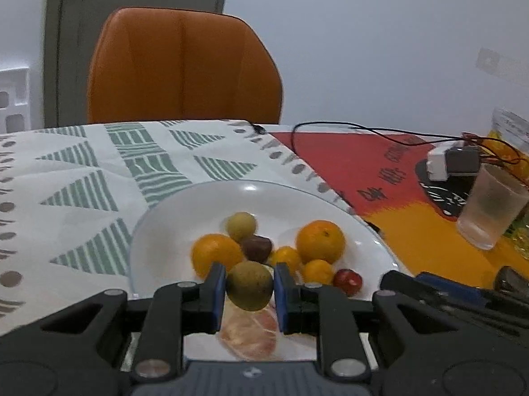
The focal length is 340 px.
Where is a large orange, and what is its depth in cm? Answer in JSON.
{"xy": [320, 239], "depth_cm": 26.4}
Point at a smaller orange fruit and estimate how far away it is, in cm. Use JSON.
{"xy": [317, 271], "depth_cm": 25.0}
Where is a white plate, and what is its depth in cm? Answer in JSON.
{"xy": [165, 233], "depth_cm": 24.9}
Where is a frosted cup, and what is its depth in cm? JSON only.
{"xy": [497, 196], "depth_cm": 34.7}
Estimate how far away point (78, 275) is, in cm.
21.8
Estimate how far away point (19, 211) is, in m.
0.25
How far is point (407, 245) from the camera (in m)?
0.36
